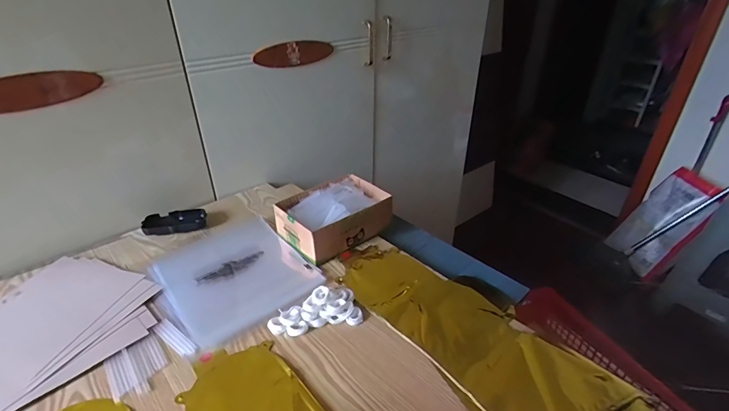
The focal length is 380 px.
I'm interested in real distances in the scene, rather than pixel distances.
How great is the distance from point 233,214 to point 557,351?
0.624 meters

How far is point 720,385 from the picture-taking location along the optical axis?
1.707 meters

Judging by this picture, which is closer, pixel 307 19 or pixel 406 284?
pixel 406 284

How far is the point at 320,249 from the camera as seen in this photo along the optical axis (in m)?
0.638

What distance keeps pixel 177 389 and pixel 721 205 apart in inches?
94.18

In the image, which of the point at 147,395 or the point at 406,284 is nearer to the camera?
the point at 147,395

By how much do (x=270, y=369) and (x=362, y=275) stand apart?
0.684ft

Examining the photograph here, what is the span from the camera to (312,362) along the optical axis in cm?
49.8

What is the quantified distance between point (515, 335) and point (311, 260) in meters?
0.334

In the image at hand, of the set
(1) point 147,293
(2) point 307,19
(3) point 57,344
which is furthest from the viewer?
(2) point 307,19

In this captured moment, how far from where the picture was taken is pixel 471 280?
2.101 ft

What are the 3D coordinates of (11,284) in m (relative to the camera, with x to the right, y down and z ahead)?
(-0.561, 0.126, 0.609)

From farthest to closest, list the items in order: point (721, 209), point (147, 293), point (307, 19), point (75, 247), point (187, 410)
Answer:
1. point (721, 209)
2. point (307, 19)
3. point (75, 247)
4. point (147, 293)
5. point (187, 410)

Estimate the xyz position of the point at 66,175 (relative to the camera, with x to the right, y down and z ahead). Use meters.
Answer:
(-0.508, -0.051, 0.655)

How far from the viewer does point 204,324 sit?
546mm

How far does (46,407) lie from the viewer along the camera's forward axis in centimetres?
44.3

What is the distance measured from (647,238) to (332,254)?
6.605ft

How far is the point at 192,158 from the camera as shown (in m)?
0.786

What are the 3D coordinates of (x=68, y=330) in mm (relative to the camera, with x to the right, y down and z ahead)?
(-412, 174, 533)

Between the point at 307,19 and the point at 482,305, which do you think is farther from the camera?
the point at 307,19

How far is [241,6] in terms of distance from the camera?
3.466 ft

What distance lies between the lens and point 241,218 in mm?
773

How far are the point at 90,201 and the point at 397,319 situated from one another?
1.908 feet
